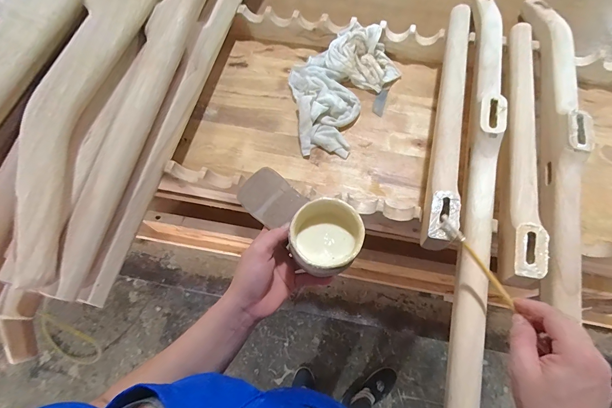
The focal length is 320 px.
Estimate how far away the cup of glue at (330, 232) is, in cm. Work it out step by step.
Edges: (325, 197), (325, 277)
Real span ~ 8.9 cm
Apparent span = 277 - 197 = 80 px
Depth = focal length * real span / apparent span = 320 * 8.9 / 80 = 35.6 cm
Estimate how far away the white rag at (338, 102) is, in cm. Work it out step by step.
Edges: (346, 27), (346, 158)
Real span ~ 21.8 cm
Apparent span = 158 - 27 = 131 px
Depth = focal length * real span / apparent span = 320 * 21.8 / 131 = 53.3 cm
